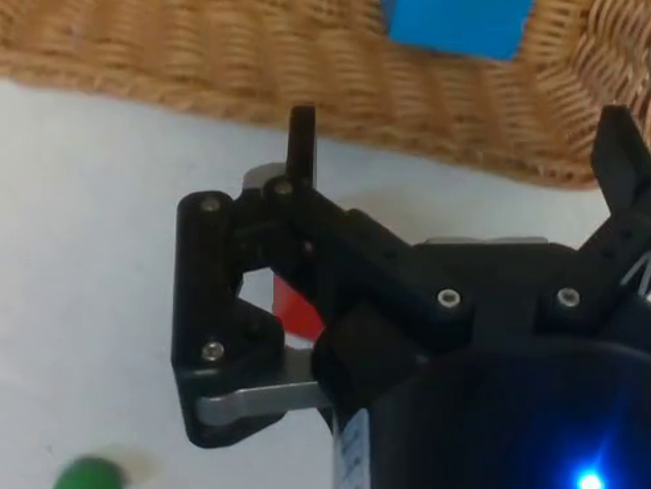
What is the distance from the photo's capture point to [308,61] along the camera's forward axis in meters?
0.333

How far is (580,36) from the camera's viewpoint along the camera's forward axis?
1.157ft

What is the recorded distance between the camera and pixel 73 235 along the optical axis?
1.415 ft

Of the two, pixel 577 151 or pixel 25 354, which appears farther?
pixel 25 354

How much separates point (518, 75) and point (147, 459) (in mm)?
351

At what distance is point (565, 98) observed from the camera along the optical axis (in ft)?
1.154

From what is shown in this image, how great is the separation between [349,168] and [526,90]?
9.8 centimetres

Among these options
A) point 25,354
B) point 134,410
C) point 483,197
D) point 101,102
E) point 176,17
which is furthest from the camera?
point 134,410

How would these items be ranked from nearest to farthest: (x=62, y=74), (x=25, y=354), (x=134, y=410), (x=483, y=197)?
1. (x=62, y=74)
2. (x=483, y=197)
3. (x=25, y=354)
4. (x=134, y=410)

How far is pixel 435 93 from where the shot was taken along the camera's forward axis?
341 mm

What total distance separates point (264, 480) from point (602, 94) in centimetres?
35.4

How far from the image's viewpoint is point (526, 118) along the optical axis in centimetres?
34.6

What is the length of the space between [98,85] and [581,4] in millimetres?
204

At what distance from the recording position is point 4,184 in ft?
1.351

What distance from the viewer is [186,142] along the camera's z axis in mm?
398

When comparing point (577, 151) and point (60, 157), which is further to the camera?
point (60, 157)

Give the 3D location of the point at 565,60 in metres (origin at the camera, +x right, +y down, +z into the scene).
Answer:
(0.109, -0.083, 0.359)

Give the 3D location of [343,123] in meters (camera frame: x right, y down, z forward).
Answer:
(0.007, -0.048, 0.317)

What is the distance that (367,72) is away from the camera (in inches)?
13.27

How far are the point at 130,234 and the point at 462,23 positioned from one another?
0.221 metres

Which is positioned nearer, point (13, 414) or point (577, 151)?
point (577, 151)

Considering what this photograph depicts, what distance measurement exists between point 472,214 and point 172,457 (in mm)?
266

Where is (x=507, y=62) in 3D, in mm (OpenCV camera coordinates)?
(82, -82, 359)
